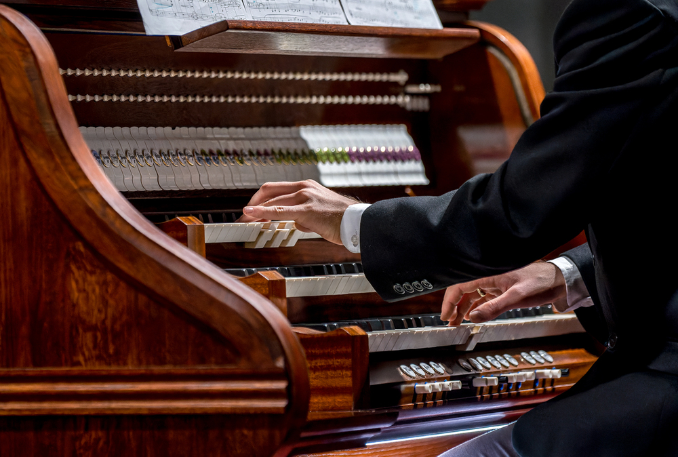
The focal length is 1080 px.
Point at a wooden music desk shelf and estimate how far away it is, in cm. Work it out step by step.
Pixel: (326, 39)
Endpoints: (171, 39), (475, 42)
Apparent size = √((475 - 171)² + (42 - 39)²) = 304 px
Actual size ≈ 45.8 cm
Depth = focal length · actual size / apparent size = 1080 · 45.8 / 304 = 162.7 cm
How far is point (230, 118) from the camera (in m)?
1.745
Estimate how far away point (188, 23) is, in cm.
155.7
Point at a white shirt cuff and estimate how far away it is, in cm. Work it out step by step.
Pixel: (573, 285)
Endpoints: (561, 257), (582, 307)
Apparent size = √((582 - 561)² + (307 - 257)²) = 54 px
Actual size ≈ 7.7 cm
Depth = focal length · actual size / apparent size = 1080 · 7.7 / 54 = 154.0 cm
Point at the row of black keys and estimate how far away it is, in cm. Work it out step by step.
Pixel: (417, 321)
Endpoints: (299, 325), (551, 310)
Apparent size = √((551 - 299)² + (325 - 310)²) = 252 px
Actual size ≈ 36.7 cm
Depth = focal length · actual size / apparent size = 1080 · 36.7 / 252 = 157.3 cm
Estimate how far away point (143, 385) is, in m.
1.078
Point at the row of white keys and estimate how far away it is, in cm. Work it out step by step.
Pixel: (475, 331)
Endpoints: (369, 342), (579, 323)
Apparent size = √((579 - 369)² + (342 - 323)²) = 211 px
Actual size ≈ 31.2 cm
Depth = focal length · actual size / apparent size = 1080 · 31.2 / 211 = 159.7 cm
